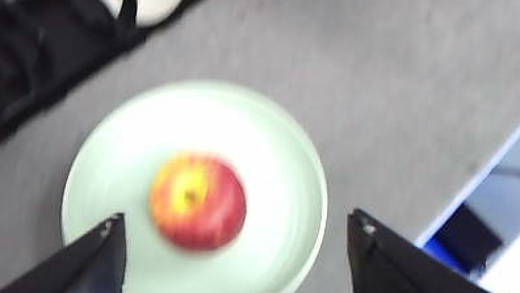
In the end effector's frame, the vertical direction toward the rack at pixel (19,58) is down.
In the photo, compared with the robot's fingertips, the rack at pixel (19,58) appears higher.
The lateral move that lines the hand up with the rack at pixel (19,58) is 8 in left.
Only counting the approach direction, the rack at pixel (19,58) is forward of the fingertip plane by 15 in.
